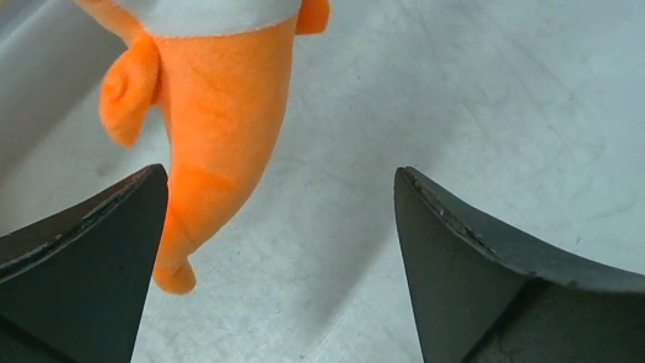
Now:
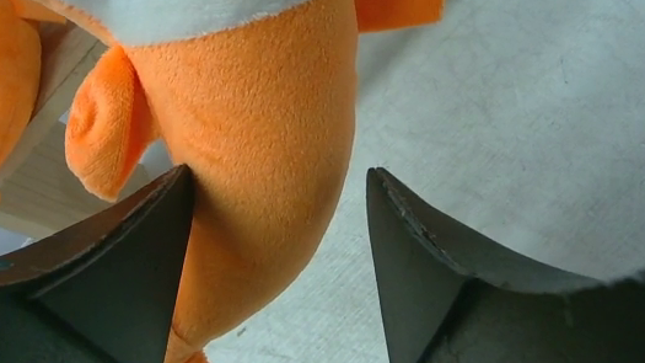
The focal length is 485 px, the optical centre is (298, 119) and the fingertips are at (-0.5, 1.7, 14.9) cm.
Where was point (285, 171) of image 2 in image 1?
[264, 120]
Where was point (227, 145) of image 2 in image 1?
[232, 105]
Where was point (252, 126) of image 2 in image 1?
[249, 92]
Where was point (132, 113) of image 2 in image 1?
[156, 84]
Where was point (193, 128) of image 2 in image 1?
[206, 94]
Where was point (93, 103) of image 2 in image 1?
[127, 77]
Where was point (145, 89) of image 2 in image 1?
[165, 66]
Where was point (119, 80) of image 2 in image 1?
[151, 60]
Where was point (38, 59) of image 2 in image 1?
out of view
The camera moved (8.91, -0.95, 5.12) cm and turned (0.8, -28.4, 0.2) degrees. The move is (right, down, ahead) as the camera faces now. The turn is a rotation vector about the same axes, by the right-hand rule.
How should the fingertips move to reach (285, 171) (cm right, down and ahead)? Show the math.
Match in image 1: (264, 120)
Lens distortion: small
Without the rotation = (264, 120) rotated by (-0.8, 28.4, -0.2) degrees = (518, 127)
Parallax in x = 518 - 285 = 233 px
Pixels from centre = 518 - 298 = 220 px
Depth = (focal length * move right - pixels from centre * move ahead) / parallax = (485 * 8.91 - 220 * 5.12) / 233 = (4321.35 - 1126.4) / 233 = 3194.95 / 233 = 13.7 cm
Right of the camera = (x - centre x) * depth / focal length = (285 - 298) * 13.7 / 485 = -0.4 cm
Down from the camera = (y - centre y) * depth / focal length = (171 - 119) * 13.7 / 485 = 1.5 cm
From the fingertips = (right, down, depth) - fingertips = (-0.4, 1.5, 13.7) - (-0.5, 1.7, 14.9) = (0.1, -0.2, -1.2) cm
If I closed now, would that point be between the fingertips? maybe
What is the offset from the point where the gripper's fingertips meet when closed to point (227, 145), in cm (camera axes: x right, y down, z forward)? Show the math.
Match in image 1: (232, 105)
Lens distortion: small
Without the rotation = (232, 105) rotated by (-0.8, 28.4, -0.2) degrees = (481, 111)
Parallax in x = 481 - 227 = 254 px
Pixels from centre = 481 - 298 = 183 px
Depth = (focal length * move right - pixels from centre * move ahead) / parallax = (485 * 8.91 - 183 * 5.12) / 254 = (4321.35 - 936.96) / 254 = 3384.39 / 254 = 13.3 cm
Right of the camera = (x - centre x) * depth / focal length = (227 - 298) * 13.3 / 485 = -1.9 cm
Down from the camera = (y - centre y) * depth / focal length = (145 - 119) * 13.3 / 485 = 0.7 cm
From the fingertips = (right, down, depth) - fingertips = (-1.9, 0.7, 13.3) - (-0.5, 1.7, 14.9) = (-1.4, -1.0, -1.6) cm
If I closed now, would that point be between the fingertips? no
